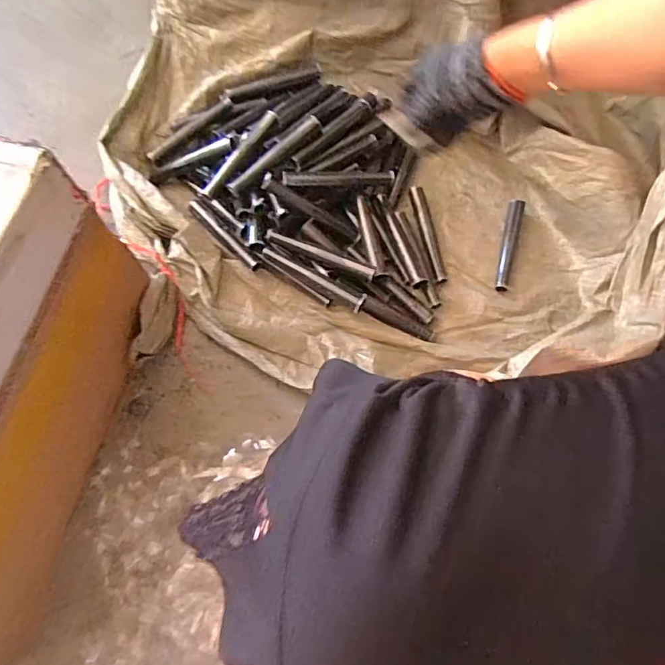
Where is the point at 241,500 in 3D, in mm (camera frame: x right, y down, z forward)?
(-44, 80, 248)

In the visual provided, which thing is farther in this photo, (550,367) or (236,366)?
(236,366)

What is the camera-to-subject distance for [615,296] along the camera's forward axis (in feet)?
2.078

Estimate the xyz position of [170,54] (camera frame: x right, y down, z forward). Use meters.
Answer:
(-0.259, -0.445, 0.825)

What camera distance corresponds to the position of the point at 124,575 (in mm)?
557

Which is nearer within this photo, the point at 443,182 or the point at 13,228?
the point at 13,228

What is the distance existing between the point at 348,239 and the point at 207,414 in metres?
0.301

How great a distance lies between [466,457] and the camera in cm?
19.9

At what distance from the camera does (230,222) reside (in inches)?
28.94

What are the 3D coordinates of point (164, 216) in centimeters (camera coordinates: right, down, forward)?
(-21.8, -15.0, 67.1)

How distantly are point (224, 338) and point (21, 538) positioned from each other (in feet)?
0.990

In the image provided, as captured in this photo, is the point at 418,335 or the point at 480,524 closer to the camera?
the point at 480,524

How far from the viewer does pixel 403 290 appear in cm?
70.6

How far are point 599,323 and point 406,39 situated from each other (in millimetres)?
491

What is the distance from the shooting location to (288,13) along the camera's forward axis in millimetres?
813

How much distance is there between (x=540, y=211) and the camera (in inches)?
29.94

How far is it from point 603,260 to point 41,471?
28.81 inches

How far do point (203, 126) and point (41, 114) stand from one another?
0.260m

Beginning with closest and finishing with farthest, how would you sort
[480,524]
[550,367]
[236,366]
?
[480,524] < [550,367] < [236,366]

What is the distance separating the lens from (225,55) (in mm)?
847

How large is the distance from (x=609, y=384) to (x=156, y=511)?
0.464m

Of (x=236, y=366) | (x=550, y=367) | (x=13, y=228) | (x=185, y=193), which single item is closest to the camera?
(x=13, y=228)

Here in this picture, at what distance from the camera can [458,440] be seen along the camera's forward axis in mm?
201
